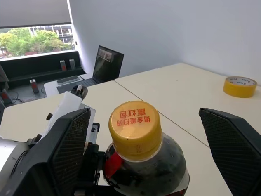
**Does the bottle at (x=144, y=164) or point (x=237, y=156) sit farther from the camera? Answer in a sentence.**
Given the bottle at (x=144, y=164) and point (x=237, y=156), the farther one from the lens is the bottle at (x=144, y=164).

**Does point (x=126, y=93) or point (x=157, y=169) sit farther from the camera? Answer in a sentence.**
Given point (x=126, y=93) and point (x=157, y=169), the farther one from the lens is point (x=126, y=93).

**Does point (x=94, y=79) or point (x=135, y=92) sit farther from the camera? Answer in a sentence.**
Given point (x=94, y=79) and point (x=135, y=92), the farther one from the lens is point (x=94, y=79).

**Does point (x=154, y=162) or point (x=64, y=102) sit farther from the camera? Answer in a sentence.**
Given point (x=154, y=162) and point (x=64, y=102), the farther one from the lens is point (x=64, y=102).

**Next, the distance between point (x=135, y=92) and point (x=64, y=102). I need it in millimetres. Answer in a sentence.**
The distance from point (x=135, y=92) to point (x=64, y=102) is 463 mm.

